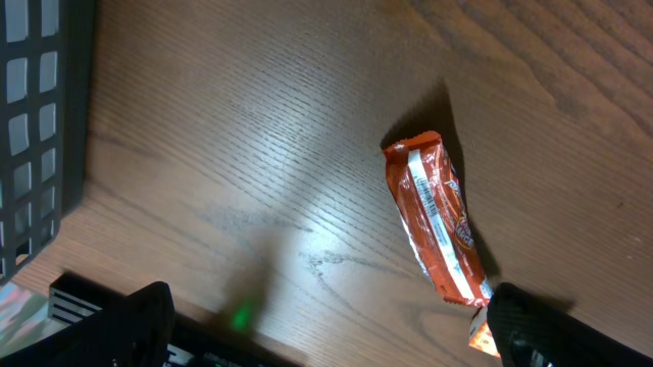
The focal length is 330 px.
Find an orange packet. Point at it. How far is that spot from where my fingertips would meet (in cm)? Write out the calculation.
Where the fingertips would meet: pixel (325, 301), depth ≈ 9.5 cm
Orange packet: pixel (420, 173), depth ≈ 23.4 cm
Ahead = object depth − fingertip depth = 23.4 − 9.5 = 13.9 cm
Right of the fingertips ≈ 6.6 cm
Down from the fingertips ≈ -4.1 cm
Distance = √(ahead² + right² + down²) = √(13.9² + 6.6² + (-4.1)²) = 15.9 cm
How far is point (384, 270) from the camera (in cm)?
31.4
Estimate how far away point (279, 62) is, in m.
0.238
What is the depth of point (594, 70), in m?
0.213
